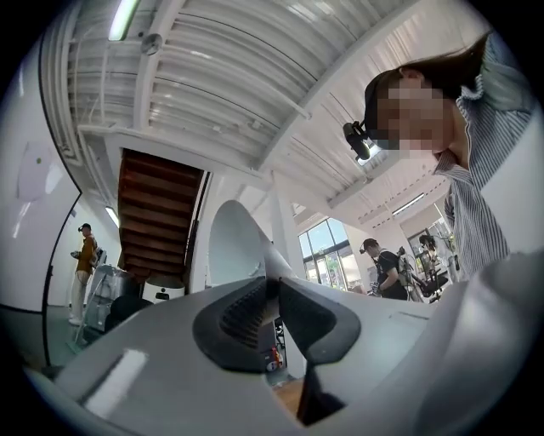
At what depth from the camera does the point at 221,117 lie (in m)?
1.224

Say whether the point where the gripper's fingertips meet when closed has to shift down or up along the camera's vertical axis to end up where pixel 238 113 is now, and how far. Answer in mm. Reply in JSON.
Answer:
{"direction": "up", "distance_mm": 1238}

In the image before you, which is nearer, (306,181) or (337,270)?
(306,181)

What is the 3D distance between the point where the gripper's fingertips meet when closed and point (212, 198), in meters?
1.456

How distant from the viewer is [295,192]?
2304 mm

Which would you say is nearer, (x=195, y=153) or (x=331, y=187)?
(x=195, y=153)

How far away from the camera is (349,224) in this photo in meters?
3.483

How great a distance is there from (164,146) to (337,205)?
327.4 cm

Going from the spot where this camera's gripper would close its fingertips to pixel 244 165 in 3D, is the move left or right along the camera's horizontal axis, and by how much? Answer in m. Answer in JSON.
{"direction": "left", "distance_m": 0.368}

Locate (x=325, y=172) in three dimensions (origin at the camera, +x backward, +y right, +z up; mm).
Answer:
(-2168, 1000, 810)

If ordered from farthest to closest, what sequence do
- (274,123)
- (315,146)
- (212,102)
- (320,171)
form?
(320,171), (315,146), (274,123), (212,102)

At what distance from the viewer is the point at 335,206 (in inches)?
109.11

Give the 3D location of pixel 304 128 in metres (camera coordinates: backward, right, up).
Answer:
(-1.482, 0.447, 1.181)

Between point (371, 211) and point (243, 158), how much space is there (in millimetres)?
4292

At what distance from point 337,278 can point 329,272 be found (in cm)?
55.7

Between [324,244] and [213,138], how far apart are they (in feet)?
24.950

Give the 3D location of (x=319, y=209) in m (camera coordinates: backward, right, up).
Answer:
(-2.627, 1.021, 0.146)

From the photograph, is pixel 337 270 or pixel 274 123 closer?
pixel 274 123

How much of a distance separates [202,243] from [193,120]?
1.429 m

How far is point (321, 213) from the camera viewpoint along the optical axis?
267.1 centimetres

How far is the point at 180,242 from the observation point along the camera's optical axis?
1.985 meters

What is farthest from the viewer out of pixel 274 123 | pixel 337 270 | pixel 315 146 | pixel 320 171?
pixel 337 270

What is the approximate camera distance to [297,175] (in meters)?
2.201

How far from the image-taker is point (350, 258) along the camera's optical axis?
19.454ft

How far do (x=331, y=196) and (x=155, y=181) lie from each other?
10.977 feet

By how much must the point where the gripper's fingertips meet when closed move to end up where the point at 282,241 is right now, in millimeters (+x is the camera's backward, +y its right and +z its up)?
(-1305, 120, -223)

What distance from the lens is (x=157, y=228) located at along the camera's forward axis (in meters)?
1.755
